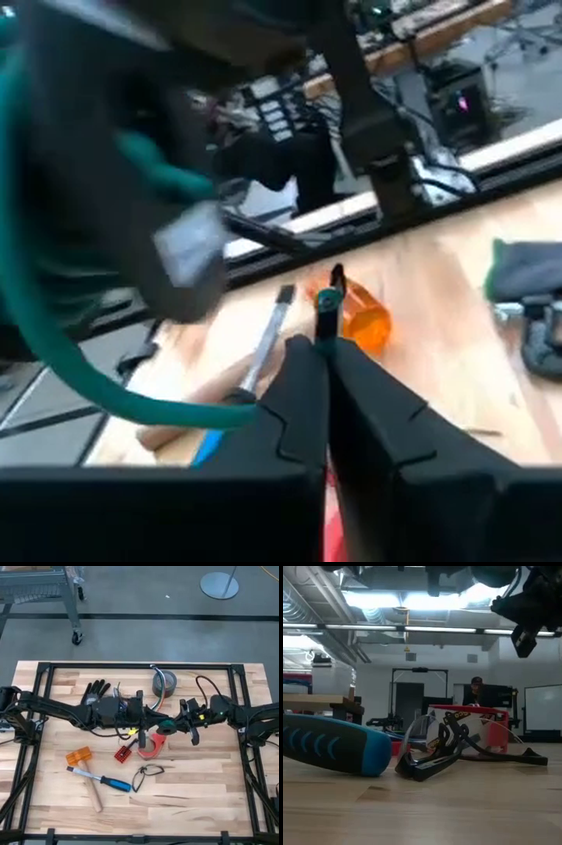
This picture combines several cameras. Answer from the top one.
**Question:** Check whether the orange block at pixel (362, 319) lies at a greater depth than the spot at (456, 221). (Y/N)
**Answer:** N

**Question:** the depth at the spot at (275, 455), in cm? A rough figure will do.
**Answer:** 6

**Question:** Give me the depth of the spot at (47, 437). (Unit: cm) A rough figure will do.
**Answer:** 230

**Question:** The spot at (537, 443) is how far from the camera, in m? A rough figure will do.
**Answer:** 0.31

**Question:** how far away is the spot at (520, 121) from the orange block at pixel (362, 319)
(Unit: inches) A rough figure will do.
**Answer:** 125

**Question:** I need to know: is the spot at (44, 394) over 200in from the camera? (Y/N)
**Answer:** N

